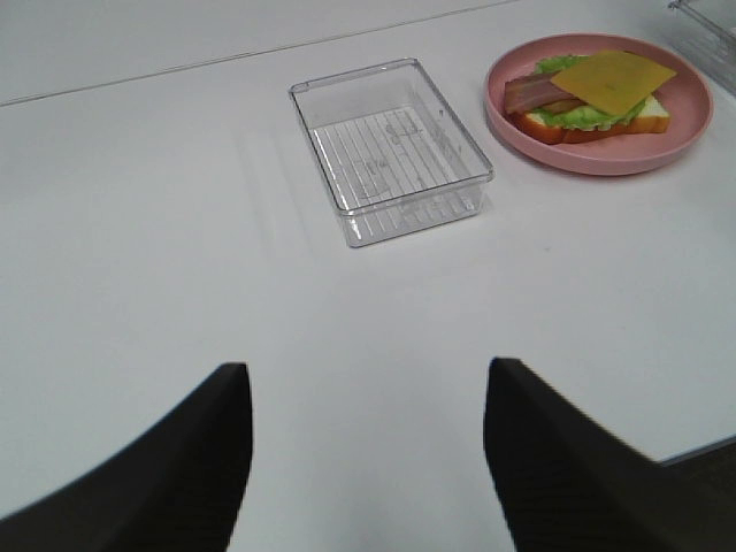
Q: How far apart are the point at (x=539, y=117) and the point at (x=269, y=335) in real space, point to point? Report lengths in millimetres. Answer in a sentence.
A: The segment joining the point at (x=539, y=117) and the point at (x=269, y=335) has a length of 325 mm.
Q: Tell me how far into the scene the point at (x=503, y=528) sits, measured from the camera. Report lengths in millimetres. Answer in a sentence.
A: In camera coordinates, the point at (x=503, y=528) has a depth of 326 mm.
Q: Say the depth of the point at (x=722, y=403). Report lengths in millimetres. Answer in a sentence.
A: The camera sees the point at (x=722, y=403) at a depth of 371 mm.
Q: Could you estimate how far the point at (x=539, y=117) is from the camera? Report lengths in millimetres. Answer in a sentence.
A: The photo places the point at (x=539, y=117) at a depth of 541 mm.
